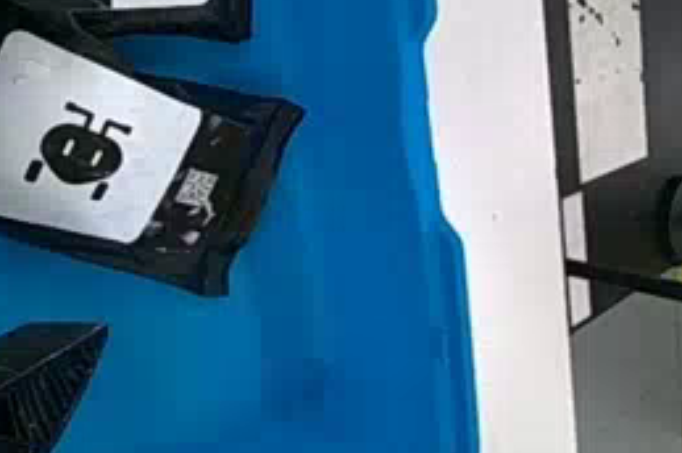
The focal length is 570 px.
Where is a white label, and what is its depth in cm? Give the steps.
Position in the image: (75, 140)
Edges: (37, 223), (107, 70)
Apparent span = √((107 - 37)² + (223 - 70)²) = 168 px
Real span ≈ 5.4 cm
Distance from the camera = focal length · real span / apparent span = 570 · 5.4 / 168 = 18.3 cm
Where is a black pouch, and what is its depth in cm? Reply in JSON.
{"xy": [109, 164], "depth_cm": 18.6}
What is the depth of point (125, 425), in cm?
24.0
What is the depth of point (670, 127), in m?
2.041
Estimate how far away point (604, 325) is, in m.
1.863
